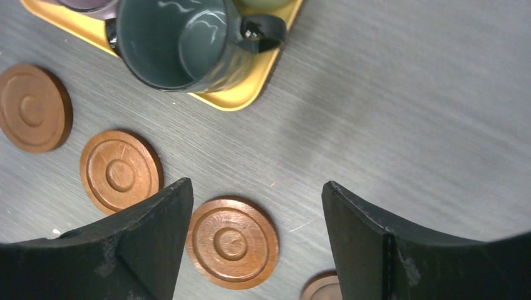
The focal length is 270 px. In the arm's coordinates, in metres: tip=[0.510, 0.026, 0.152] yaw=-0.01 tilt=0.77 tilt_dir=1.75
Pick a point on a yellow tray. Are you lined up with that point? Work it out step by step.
Yellow tray: pixel (229, 100)
Going straight down, the gripper lands at: (282, 155)
Gap right in the image ≈ -0.054 m
Gap up in the image ≈ 0.056 m
Image right, in the arm's axes = (cos(yaw), sin(yaw)) = (cos(-0.01), sin(-0.01)) = (1.000, -0.010)
Image up, in the arm's axes = (-sin(yaw), cos(yaw)) = (0.010, 1.000)
Move = gap right × image right + gap up × image up = -0.054 × (1.000, -0.010) + 0.056 × (0.010, 1.000) = (-0.053, 0.057) m
Target = tip + move = (0.510, 0.026) + (-0.053, 0.057) = (0.457, 0.083) m
Distance to move = √((-0.053)² + 0.057²) = 0.078 m
Lined up (within 0.02 m)? 0.078 ≥ 0.02, so no
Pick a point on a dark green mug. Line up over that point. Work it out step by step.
Dark green mug: pixel (186, 43)
Going straight down, the gripper lands at: (282, 155)
Gap right in the image ≈ -0.096 m
Gap up in the image ≈ 0.114 m
Image right, in the arm's axes = (cos(yaw), sin(yaw)) = (cos(-0.01), sin(-0.01)) = (1.000, -0.010)
Image up, in the arm's axes = (-sin(yaw), cos(yaw)) = (0.010, 1.000)
Move = gap right × image right + gap up × image up = -0.096 × (1.000, -0.010) + 0.114 × (0.010, 1.000) = (-0.095, 0.115) m
Target = tip + move = (0.510, 0.026) + (-0.095, 0.115) = (0.415, 0.141) m
Distance to move = √((-0.095)² + 0.115²) = 0.149 m
Already lined up (within 0.02 m)? 0.149 ≥ 0.02, so no
